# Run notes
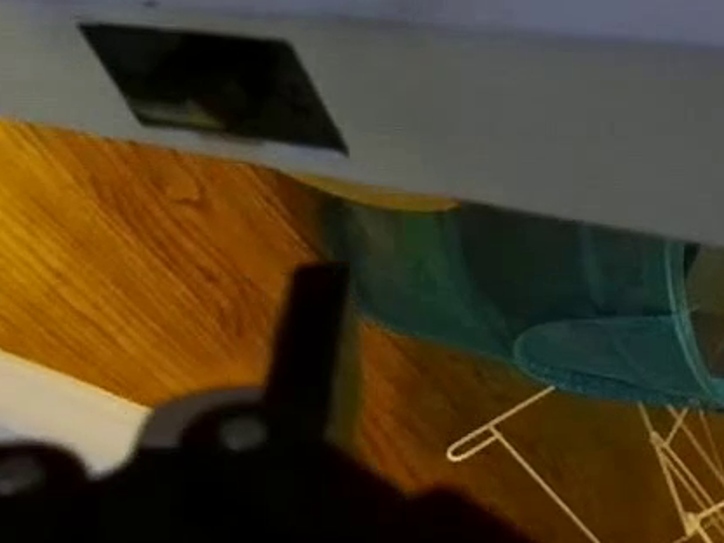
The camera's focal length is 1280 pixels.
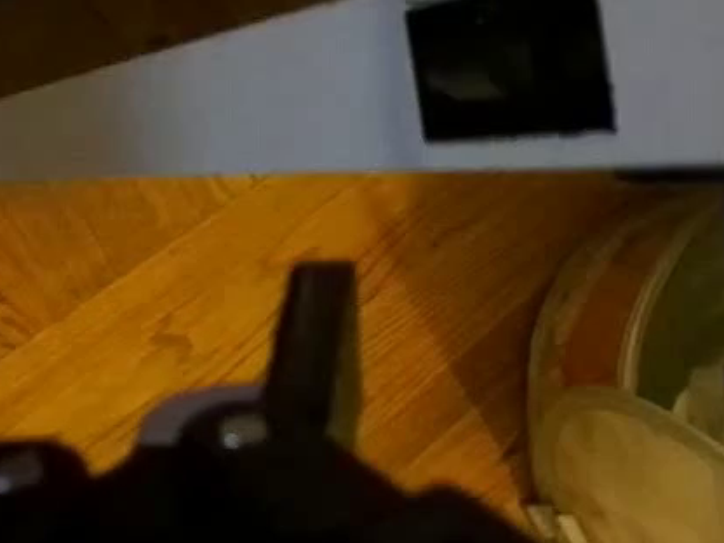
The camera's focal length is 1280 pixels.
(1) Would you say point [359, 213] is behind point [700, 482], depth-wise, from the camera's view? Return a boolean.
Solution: true
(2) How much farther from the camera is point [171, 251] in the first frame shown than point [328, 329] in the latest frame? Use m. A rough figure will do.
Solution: 1.3 metres
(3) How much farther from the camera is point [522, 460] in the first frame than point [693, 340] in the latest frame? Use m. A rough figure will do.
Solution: 0.9 metres
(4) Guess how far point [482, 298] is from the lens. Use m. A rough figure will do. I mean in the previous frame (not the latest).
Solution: ~1.6 metres
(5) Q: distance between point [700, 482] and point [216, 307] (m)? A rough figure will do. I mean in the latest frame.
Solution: ~0.5 metres
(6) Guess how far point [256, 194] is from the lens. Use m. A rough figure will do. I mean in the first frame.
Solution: ~1.5 metres
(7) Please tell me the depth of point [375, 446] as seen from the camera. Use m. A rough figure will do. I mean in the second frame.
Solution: ~1.2 metres
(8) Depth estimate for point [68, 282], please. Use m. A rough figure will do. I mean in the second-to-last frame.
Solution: ~1.3 metres
